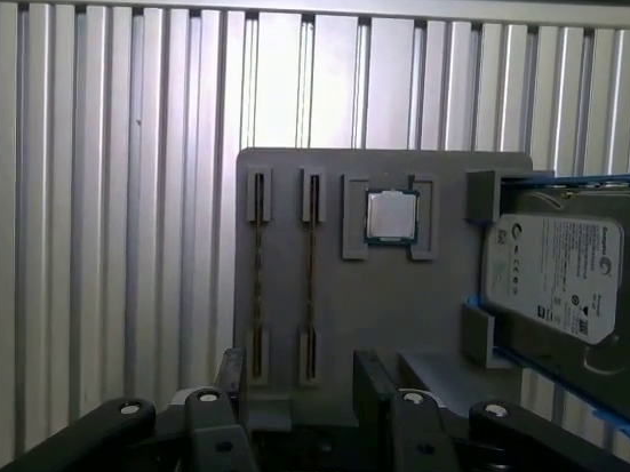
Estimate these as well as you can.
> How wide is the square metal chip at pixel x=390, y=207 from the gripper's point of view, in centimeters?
3.3 cm.
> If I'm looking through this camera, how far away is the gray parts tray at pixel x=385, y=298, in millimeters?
316 mm.
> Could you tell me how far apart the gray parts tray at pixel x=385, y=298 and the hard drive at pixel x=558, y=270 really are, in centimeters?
11.2 cm.
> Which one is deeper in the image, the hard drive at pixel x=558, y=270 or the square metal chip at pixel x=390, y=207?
The square metal chip.
